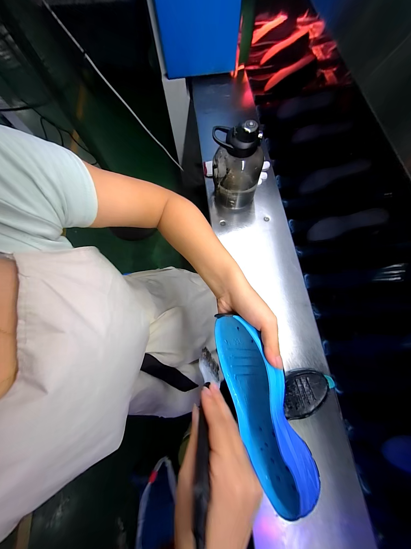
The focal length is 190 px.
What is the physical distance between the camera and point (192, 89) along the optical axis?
714mm

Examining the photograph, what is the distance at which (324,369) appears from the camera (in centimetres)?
45.0

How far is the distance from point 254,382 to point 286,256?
0.391 meters

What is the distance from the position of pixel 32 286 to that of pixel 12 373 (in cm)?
7.1

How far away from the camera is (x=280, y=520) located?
383 millimetres

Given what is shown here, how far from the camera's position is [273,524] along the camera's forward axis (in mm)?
380

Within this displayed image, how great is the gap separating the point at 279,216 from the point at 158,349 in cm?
50.7

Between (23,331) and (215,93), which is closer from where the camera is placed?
(23,331)

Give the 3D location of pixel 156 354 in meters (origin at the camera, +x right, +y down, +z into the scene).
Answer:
(-0.090, 0.148, 0.345)

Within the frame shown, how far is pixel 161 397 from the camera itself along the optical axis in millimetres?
387

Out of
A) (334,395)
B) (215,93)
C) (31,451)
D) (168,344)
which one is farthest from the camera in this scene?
(215,93)

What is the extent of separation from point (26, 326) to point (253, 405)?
0.267 metres

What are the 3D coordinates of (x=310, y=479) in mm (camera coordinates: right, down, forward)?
(114, 222, 202)

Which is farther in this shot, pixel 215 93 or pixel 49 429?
pixel 215 93

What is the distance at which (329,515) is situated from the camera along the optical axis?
371mm

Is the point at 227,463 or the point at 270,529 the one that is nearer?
the point at 227,463

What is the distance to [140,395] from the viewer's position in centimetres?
35.1

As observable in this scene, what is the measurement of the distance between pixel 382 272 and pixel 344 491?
553 millimetres

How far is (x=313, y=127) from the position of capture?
2.221 feet

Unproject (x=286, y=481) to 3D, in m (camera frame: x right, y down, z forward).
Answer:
(0.097, 0.249, 0.224)

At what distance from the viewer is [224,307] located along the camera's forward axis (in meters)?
0.250

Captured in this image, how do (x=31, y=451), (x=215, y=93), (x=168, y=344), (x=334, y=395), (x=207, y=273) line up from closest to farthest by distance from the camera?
(x=31, y=451)
(x=207, y=273)
(x=168, y=344)
(x=334, y=395)
(x=215, y=93)

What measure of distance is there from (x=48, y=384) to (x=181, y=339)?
10.82 inches
